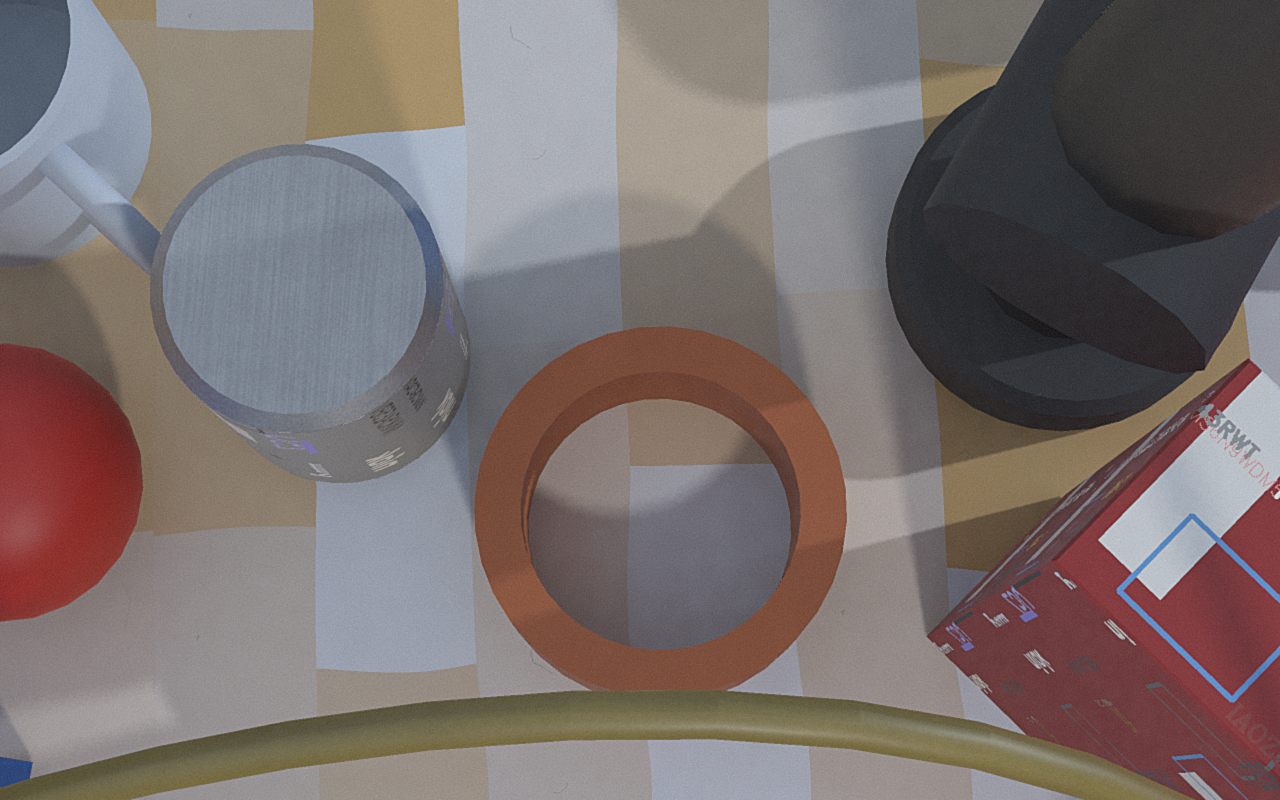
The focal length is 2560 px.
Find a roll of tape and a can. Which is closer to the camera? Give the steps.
Roll of tape: pixel (678, 378), depth ≈ 70.9 cm
Can: pixel (312, 312), depth ≈ 64.0 cm
Compare the depths: 64.0 < 70.9
Closer: can
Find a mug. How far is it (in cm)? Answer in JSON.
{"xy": [69, 135], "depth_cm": 68.0}
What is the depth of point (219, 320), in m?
0.640
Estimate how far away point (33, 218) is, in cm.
71.0
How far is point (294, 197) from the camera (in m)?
0.645
